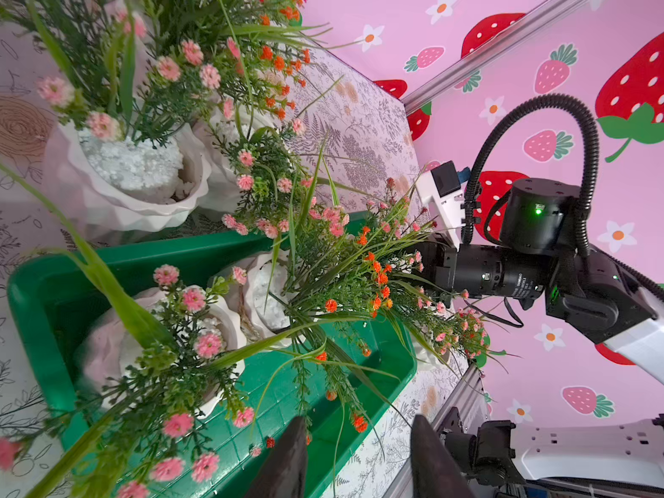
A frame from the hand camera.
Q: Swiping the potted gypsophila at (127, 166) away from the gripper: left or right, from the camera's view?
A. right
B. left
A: B
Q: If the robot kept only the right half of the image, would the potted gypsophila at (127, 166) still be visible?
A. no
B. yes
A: A
